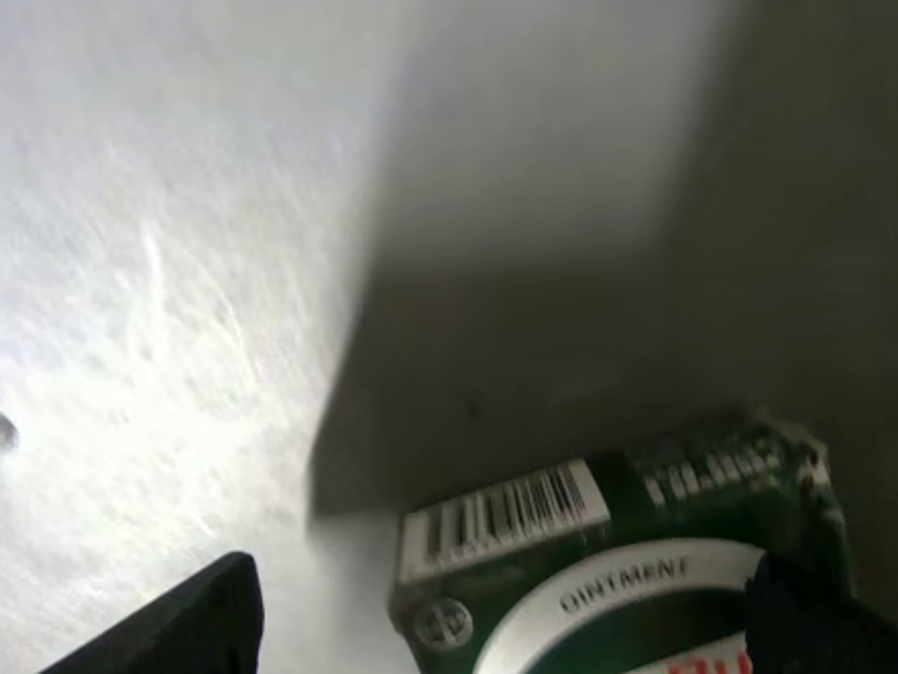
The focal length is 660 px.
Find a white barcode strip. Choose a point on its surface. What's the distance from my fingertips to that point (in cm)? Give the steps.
Where the fingertips would meet: at (491, 593), depth ≈ 9.5 cm
White barcode strip: at (544, 503), depth ≈ 9.7 cm
Ahead = object depth − fingertip depth = 9.7 − 9.5 = 0.2 cm
Right of the fingertips ≈ 0.8 cm
Down from the fingertips ≈ -1.3 cm
Distance = √(ahead² + right² + down²) = √(0.2² + 0.8² + (-1.3)²) = 1.5 cm
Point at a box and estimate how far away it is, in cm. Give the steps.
Pixel: (577, 569)
Opposite edges: (420, 668), (844, 537)
Span in the image = √((844 − 420)² + (668 − 537)²) = 444 px
True span ≈ 6.1 cm
Distance = focal length × true span ÷ span in the image = 660 × 6.1 ÷ 444 = 9.1 cm
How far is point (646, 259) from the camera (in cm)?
9.8
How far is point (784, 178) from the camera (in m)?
0.10
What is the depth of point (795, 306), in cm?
10.1
